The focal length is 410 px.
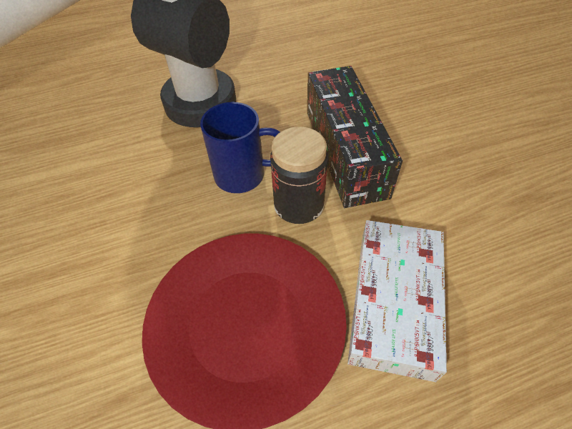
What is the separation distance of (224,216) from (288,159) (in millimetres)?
149

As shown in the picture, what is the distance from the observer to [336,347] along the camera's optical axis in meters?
0.432

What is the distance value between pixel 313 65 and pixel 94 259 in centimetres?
50.8

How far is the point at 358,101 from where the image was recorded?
1.879ft

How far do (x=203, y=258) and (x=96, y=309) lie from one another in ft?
0.451

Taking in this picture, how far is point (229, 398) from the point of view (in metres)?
0.412

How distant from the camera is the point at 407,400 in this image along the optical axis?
1.364 ft

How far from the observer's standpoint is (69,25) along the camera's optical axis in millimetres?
863

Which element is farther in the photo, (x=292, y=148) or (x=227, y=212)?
(x=227, y=212)

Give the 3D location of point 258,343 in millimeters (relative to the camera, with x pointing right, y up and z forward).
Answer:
(-31, -143, 450)

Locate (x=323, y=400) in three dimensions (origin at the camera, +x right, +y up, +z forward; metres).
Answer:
(0.039, -0.191, 0.418)

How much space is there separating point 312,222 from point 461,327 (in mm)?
220

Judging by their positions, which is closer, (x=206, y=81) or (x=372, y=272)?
(x=372, y=272)

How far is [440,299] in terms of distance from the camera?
1.433 feet

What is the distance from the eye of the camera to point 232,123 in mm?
569

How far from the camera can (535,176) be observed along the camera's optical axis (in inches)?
23.08

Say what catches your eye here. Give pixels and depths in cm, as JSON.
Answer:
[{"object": "jar", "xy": [299, 174], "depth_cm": 46.5}, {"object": "box", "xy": [352, 137], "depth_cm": 53.0}, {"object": "mug", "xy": [238, 154], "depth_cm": 51.9}]

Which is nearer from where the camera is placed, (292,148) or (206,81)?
(292,148)
